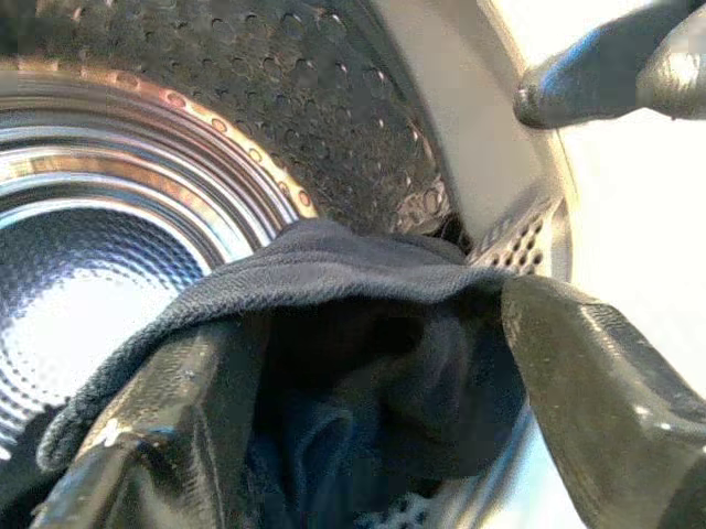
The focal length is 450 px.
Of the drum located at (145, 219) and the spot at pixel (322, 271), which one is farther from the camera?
the drum located at (145, 219)

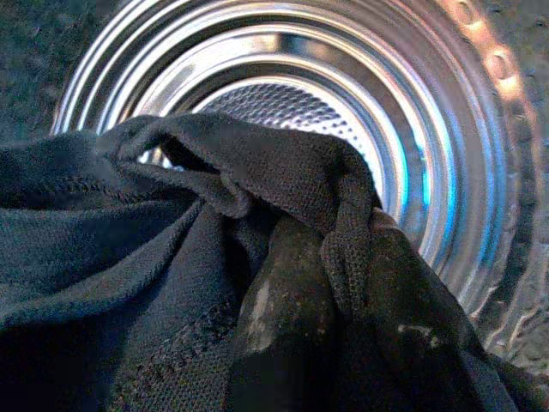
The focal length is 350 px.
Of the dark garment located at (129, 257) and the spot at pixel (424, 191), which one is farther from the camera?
the spot at pixel (424, 191)

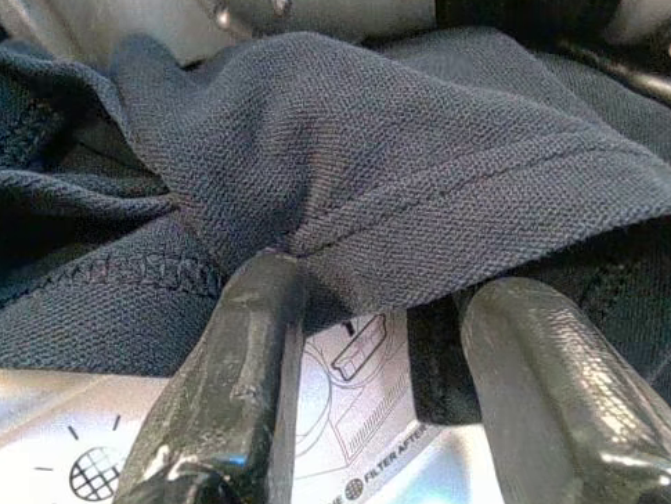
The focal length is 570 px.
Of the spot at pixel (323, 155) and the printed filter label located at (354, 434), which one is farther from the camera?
the printed filter label located at (354, 434)

